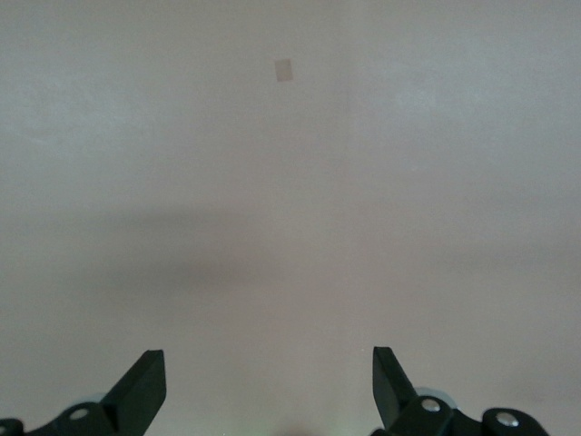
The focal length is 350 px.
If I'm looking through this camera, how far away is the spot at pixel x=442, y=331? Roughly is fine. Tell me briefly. Approximately 0.60 meters.
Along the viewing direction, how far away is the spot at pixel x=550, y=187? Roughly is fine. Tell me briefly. The spot at pixel x=550, y=187 sits about 0.54 meters away.
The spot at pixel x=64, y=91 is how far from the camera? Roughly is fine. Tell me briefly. Looks like 0.52 meters.
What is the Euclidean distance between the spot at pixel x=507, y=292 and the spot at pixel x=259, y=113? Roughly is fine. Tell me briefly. They're about 0.50 meters apart.
